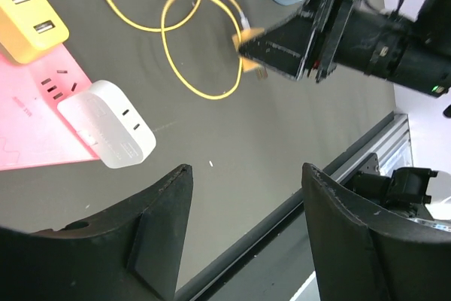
**left or right of the gripper, the pink power strip?**
Left.

**What's the left-right separation from the fingertips to the white adapter at (106, 120), in centimetres?**
Left 9.8 centimeters.

**Please estimate how far the white adapter at (106, 120) lies ahead of the gripper tips along its pointing axis. Use centimetres.**
About 5.5 centimeters.

